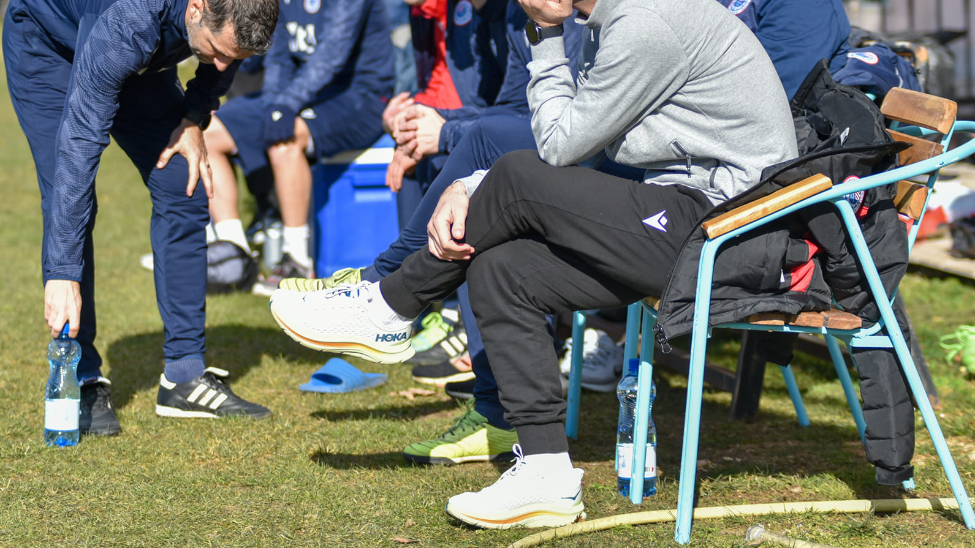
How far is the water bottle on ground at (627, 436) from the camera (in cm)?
674.2
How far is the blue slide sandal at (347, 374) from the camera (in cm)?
894.5
